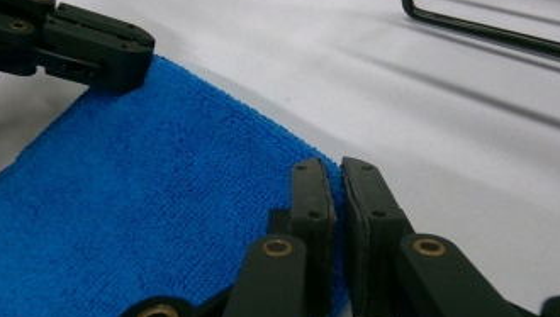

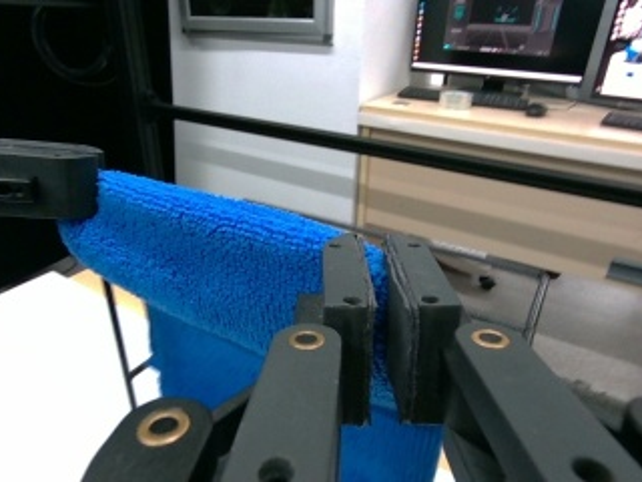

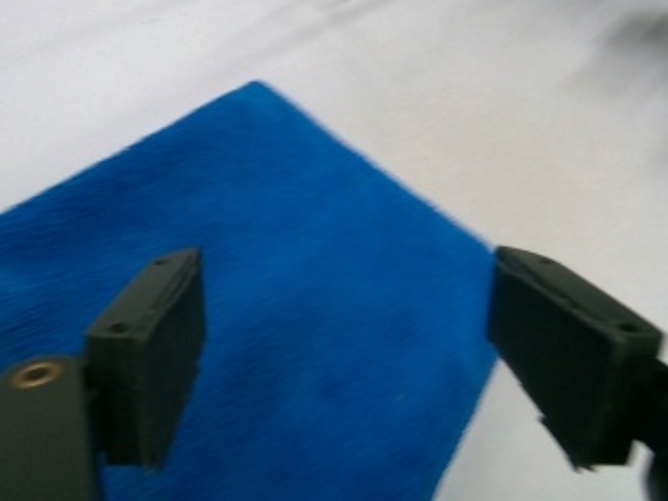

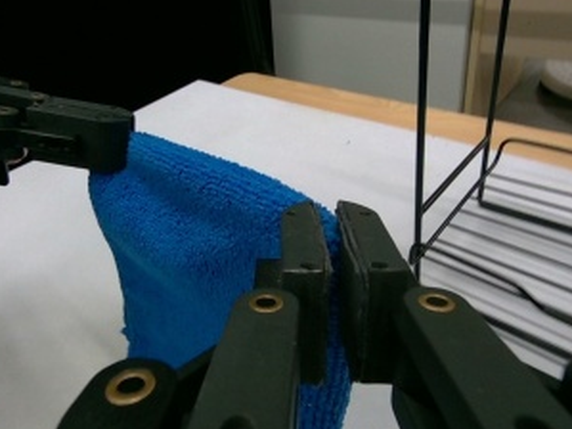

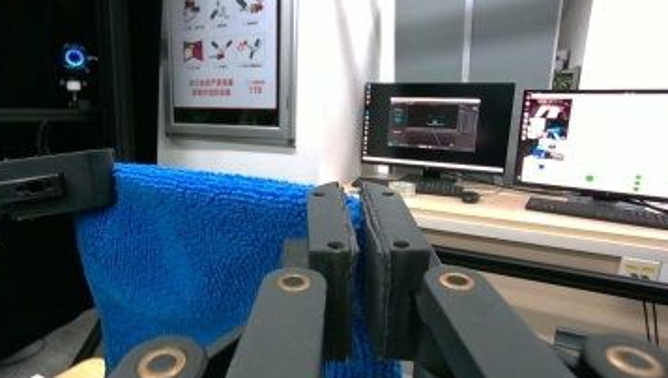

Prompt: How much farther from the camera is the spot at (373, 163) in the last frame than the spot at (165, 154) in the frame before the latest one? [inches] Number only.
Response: 68.2

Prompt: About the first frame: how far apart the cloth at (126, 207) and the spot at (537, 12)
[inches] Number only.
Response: 6.3

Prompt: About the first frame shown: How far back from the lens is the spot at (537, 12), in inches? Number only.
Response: 5.1

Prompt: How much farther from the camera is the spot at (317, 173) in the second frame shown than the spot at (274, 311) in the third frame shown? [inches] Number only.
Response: 57.3

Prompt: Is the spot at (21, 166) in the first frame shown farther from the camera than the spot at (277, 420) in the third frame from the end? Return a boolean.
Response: True

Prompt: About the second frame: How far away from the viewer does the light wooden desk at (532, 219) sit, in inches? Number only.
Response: 51.0

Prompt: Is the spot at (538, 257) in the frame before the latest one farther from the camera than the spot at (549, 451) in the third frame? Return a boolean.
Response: True

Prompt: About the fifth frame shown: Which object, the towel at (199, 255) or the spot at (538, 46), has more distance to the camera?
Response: spot at (538, 46)

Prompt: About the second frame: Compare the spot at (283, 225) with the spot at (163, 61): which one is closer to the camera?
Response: spot at (283, 225)

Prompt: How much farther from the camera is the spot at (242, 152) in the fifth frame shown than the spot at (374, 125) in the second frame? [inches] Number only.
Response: 9.3

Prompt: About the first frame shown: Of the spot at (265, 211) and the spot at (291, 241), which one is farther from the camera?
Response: spot at (265, 211)

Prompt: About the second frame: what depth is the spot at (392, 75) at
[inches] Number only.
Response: 62.6

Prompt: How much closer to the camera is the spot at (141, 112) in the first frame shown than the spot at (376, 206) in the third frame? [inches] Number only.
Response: 1.1

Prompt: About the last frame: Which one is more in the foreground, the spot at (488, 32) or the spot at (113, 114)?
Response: spot at (113, 114)

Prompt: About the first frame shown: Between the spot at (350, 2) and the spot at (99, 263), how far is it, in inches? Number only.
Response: 5.5

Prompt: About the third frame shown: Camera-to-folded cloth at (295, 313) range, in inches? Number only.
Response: 6.0

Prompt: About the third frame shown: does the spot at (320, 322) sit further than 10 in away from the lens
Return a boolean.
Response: False

